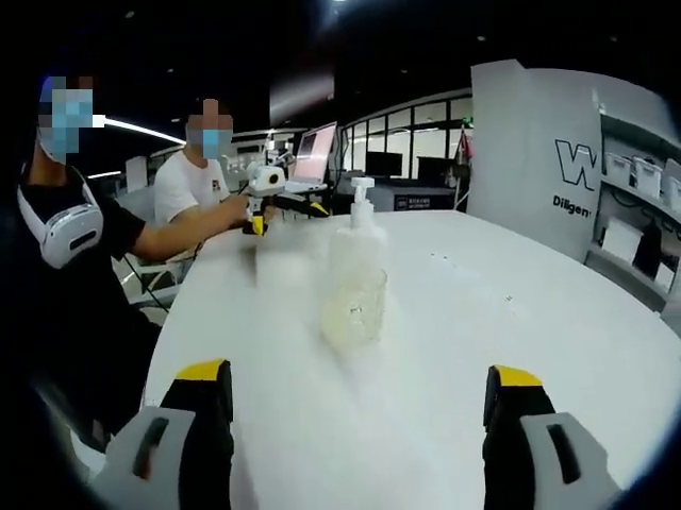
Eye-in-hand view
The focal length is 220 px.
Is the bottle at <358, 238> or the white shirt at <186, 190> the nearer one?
bottle
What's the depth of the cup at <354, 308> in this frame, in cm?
22.8
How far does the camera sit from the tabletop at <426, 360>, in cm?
23.4
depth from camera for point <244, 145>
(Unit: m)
4.447
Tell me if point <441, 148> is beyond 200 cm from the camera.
yes
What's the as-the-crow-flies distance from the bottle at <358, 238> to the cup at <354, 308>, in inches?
4.3
